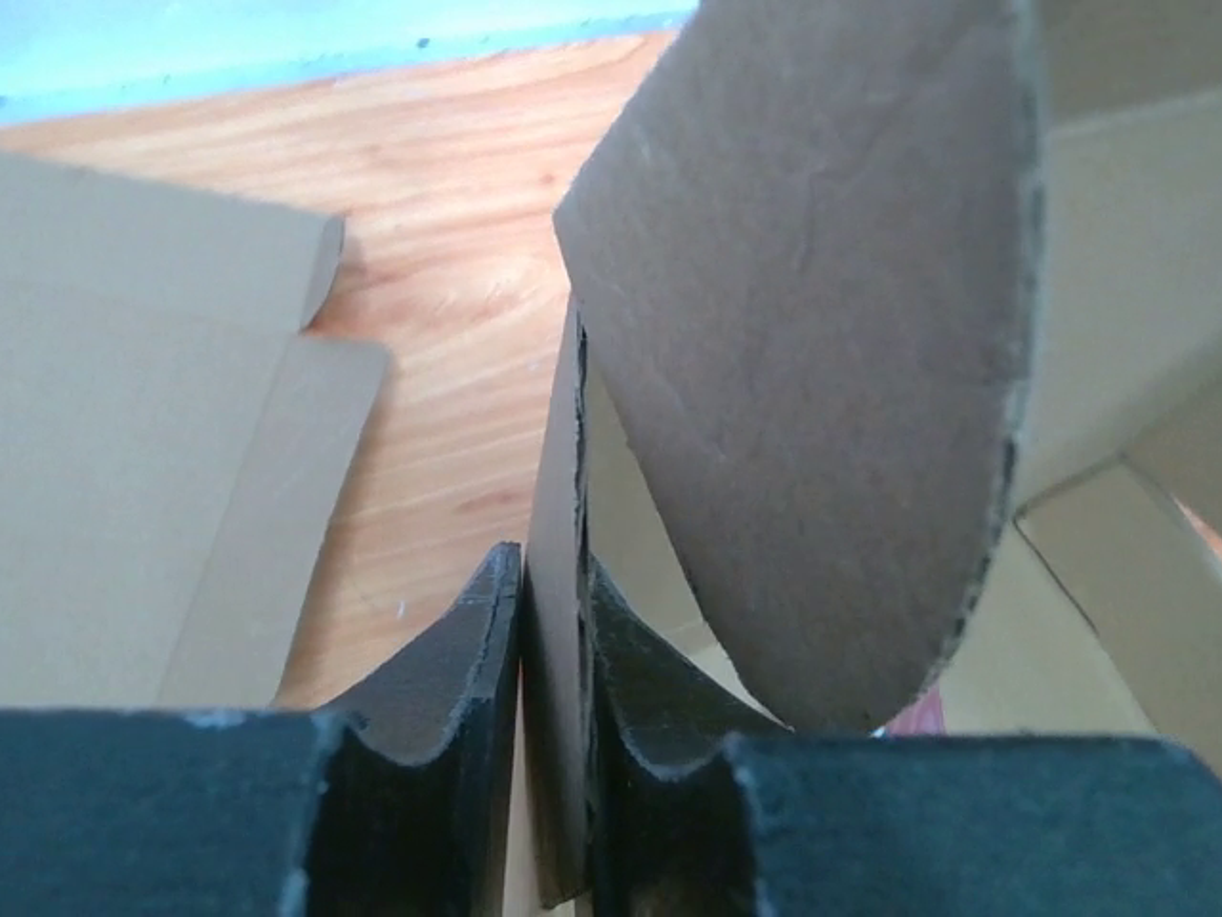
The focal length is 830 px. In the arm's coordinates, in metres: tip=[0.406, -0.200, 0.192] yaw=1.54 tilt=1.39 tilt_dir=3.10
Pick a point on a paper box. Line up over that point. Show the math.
Paper box: at (42, 415)
Going straight down, the gripper lands at: (497, 741)
Gap right in the picture ≈ -0.192 m
Gap up in the picture ≈ 0.122 m
Picture right, in the arm's axes = (cos(yaw), sin(yaw)) = (cos(1.54), sin(1.54)) = (0.031, 1.000)
Picture up, in the arm's axes = (-sin(yaw), cos(yaw)) = (-1.000, 0.031)
Move = gap right × picture right + gap up × picture up = -0.192 × (0.031, 1.000) + 0.122 × (-1.000, 0.031) = (-0.128, -0.188) m
New position = tip + move = (0.406, -0.200) + (-0.128, -0.188) = (0.278, -0.388) m
Length of the move = √((-0.128)² + (-0.188)²) = 0.227 m
Lined up before moving (within 0.02 m)? 0.227 ≥ 0.02, so no
